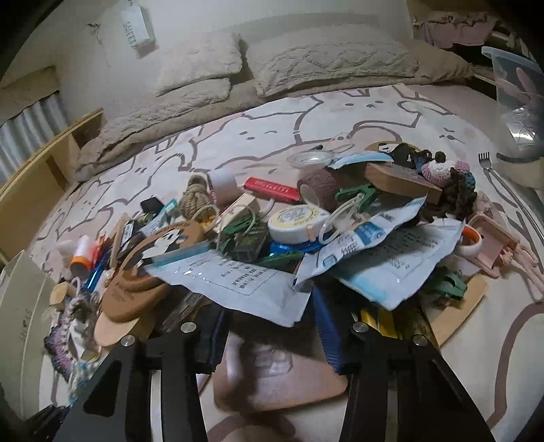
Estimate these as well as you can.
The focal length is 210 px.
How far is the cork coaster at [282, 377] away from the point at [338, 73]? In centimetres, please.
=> 80.1 cm
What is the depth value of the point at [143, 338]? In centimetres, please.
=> 12.1 cm
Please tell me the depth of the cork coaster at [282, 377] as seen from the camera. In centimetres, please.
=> 9.3 cm
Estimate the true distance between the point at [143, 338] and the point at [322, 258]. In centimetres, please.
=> 14.4 cm
